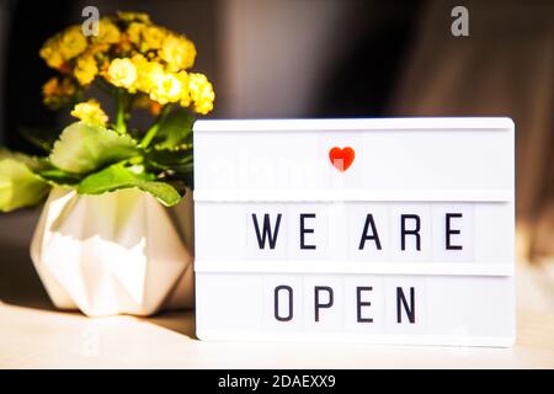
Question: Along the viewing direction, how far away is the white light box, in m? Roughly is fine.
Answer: About 0.79 m

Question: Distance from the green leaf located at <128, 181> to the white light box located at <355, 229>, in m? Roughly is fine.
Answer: About 0.16 m

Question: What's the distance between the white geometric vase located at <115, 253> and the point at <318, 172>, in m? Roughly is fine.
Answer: About 0.16 m

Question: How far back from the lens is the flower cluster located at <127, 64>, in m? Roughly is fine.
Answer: About 0.83 m

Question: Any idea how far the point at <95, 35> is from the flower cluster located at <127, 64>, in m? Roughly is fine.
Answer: About 0.05 m

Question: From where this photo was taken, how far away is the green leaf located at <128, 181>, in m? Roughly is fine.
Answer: About 0.83 m

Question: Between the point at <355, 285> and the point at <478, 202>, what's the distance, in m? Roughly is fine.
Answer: About 0.10 m

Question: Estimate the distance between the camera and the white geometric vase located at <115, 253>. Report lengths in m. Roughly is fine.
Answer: About 0.84 m

